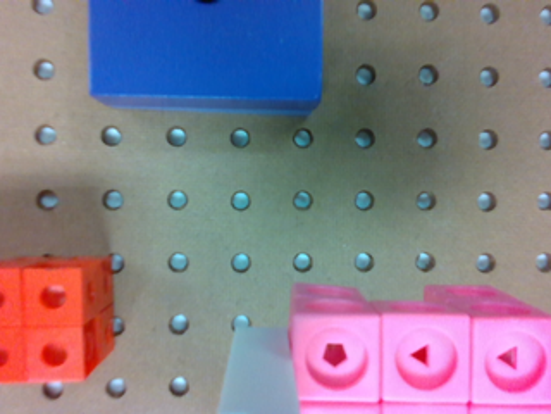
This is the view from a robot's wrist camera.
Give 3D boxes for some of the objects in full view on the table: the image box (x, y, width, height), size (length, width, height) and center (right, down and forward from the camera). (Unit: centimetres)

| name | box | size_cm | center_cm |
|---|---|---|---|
| orange cube block | [22, 257, 92, 71] | [2.1, 2.0, 3.8] | [-7.3, 2.8, 19.5] |
| orange cube block | [95, 305, 20, 56] | [1.7, 0.2, 2.0] | [-6.5, 4.8, 20.5] |

